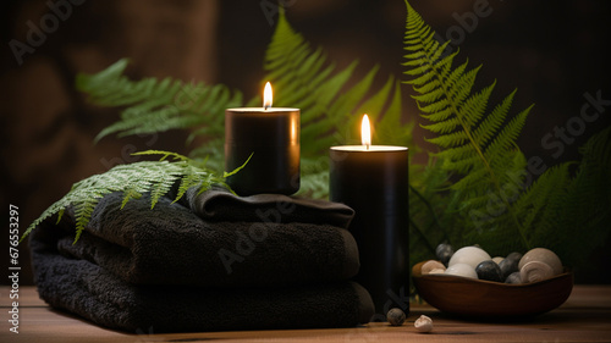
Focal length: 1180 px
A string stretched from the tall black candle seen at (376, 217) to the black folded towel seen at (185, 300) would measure 201 millimetres.
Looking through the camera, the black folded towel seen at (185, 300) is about 1046 millimetres away.
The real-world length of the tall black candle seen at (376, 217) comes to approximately 157 millimetres.
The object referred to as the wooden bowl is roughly 137 millimetres long.
